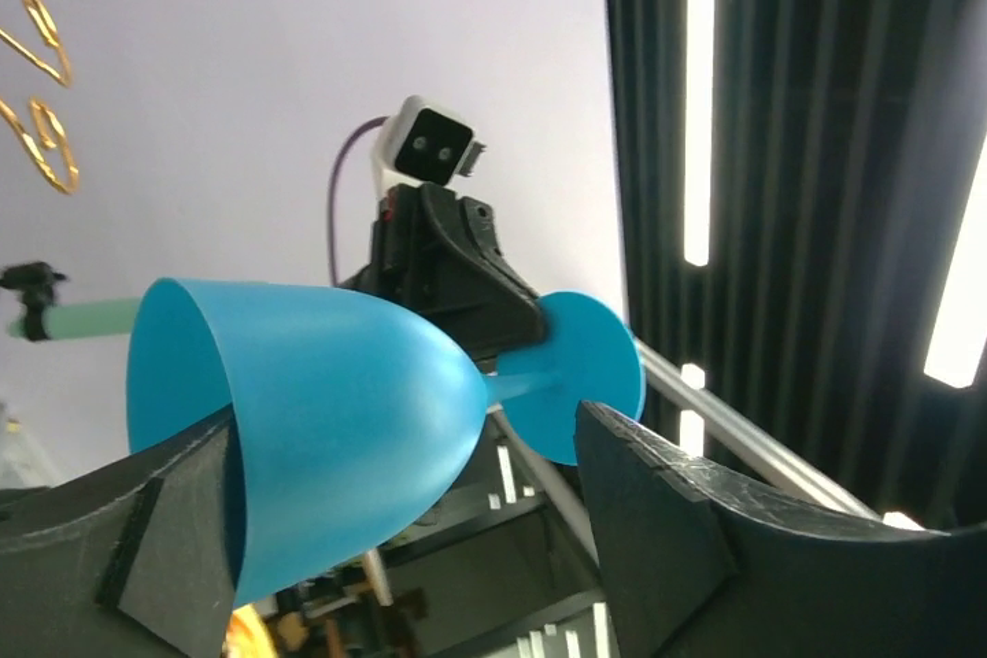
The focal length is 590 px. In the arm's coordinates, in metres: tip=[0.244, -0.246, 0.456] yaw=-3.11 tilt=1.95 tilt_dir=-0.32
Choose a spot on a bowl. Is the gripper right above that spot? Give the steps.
Bowl: pixel (329, 411)
Spot straight below the gripper: (417, 403)
Gap right in the picture ≈ -0.002 m
Gap up in the picture ≈ -0.011 m
Picture right, in the arm's axes = (cos(yaw), sin(yaw)) = (cos(-3.11), sin(-3.11)) = (-1.000, -0.032)
Picture up, in the arm's axes = (-sin(yaw), cos(yaw)) = (0.032, -1.000)
Move = gap right × picture right + gap up × picture up = -0.002 × (-1.000, -0.032) + (-0.011) × (0.032, -1.000) = (0.002, 0.011) m
New position = tip + move = (0.244, -0.246) + (0.002, 0.011) = (0.246, -0.235) m
Length of the move = √(0.002² + 0.011²) = 0.011 m
Lined up (within 0.02 m)? 0.011 < 0.02, so yes
